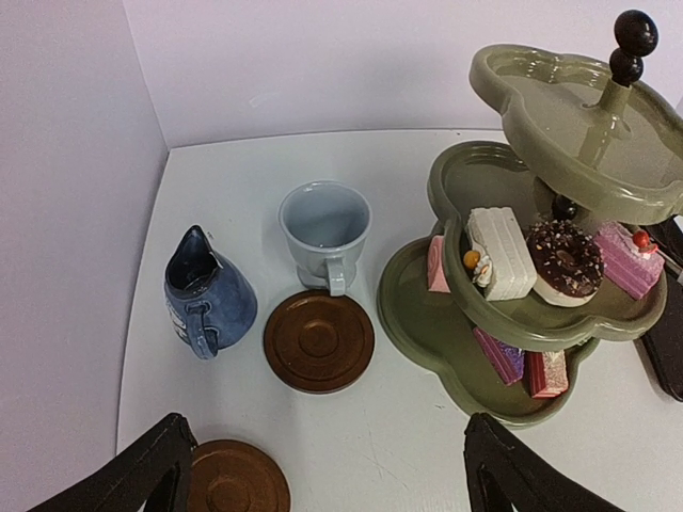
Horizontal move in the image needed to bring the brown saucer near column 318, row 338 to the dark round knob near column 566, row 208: right.
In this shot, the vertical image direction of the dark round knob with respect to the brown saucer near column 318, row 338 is up.
